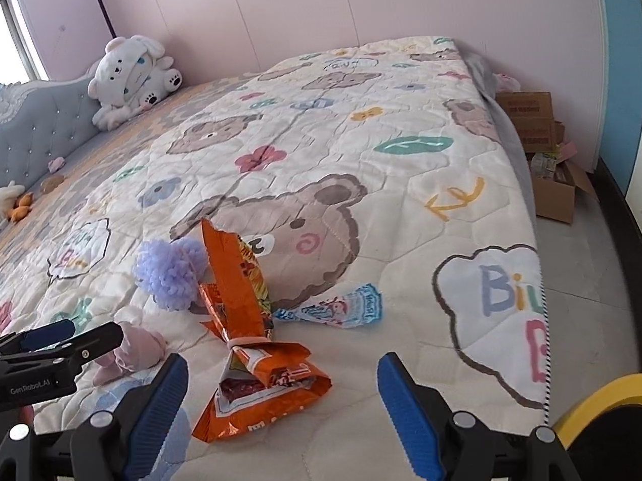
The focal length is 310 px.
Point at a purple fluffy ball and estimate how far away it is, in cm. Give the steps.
Location: (168, 272)
Edges: (160, 307), (178, 239)
Size in pixels = √((178 - 160)² + (307 - 239)²) = 70 px
Actual size ≈ 5.9 cm
Distance from the camera = focal length · actual size / size in pixels = 310 · 5.9 / 70 = 26.1 cm
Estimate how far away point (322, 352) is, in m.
0.196
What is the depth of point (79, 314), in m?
0.319
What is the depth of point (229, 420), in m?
0.164
